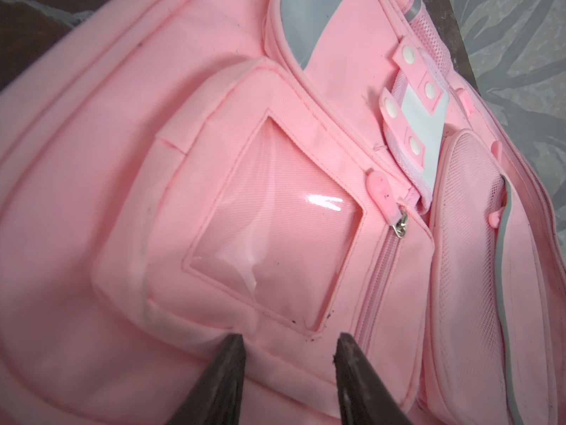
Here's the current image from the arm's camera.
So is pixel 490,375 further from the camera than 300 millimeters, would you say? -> Nope
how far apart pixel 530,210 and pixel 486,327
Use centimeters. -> 17.6 centimeters
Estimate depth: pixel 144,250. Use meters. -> 0.077 meters
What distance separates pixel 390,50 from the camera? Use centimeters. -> 17.6 centimeters
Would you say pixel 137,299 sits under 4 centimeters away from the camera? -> Nope
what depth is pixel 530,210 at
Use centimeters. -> 26.0 centimeters
